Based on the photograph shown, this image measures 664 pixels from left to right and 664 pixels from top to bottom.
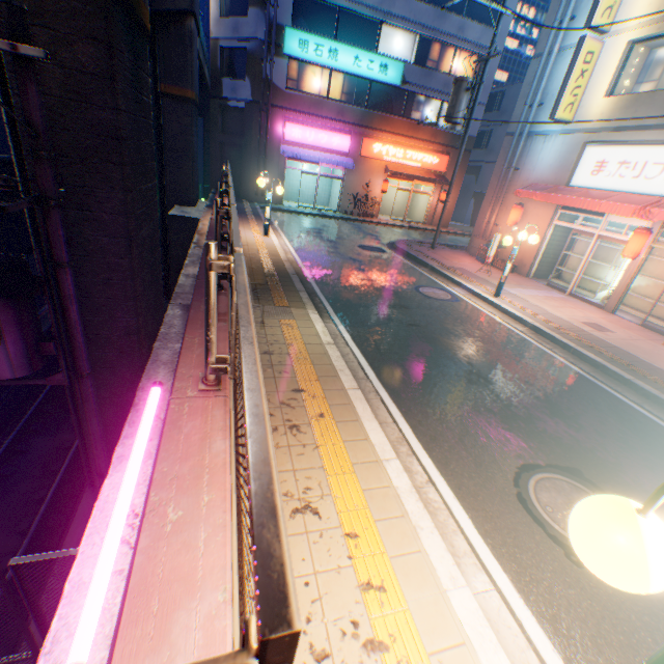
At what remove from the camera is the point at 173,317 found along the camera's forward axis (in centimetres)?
570

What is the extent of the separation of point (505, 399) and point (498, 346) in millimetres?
2474

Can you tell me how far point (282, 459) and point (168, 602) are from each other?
2.14 metres

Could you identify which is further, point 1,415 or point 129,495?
point 1,415

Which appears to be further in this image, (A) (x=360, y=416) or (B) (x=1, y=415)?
(B) (x=1, y=415)

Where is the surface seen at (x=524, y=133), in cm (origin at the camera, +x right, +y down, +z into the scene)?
(852, -880, 1470)

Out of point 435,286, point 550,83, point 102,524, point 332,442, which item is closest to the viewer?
point 102,524

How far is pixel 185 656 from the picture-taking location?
4.66 feet

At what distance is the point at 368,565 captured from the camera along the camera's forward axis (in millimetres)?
2832

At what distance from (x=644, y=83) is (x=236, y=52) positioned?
21.0 metres

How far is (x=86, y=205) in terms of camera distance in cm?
563

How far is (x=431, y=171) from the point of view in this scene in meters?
25.8

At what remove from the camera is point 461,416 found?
17.4 feet

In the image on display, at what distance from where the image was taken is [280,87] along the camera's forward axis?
20.4 metres

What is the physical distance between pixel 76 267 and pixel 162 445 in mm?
5381

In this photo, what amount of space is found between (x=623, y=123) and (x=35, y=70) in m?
15.8

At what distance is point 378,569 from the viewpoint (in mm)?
2822

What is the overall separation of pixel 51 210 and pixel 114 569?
4.25 m

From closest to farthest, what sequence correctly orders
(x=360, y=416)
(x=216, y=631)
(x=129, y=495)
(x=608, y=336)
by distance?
(x=216, y=631) < (x=129, y=495) < (x=360, y=416) < (x=608, y=336)

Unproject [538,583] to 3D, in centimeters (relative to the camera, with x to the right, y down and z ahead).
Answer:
(197, 239, 316)

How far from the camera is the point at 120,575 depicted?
7.52ft

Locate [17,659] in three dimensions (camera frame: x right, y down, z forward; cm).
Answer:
(-400, 416, 421)

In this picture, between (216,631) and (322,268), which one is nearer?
(216,631)
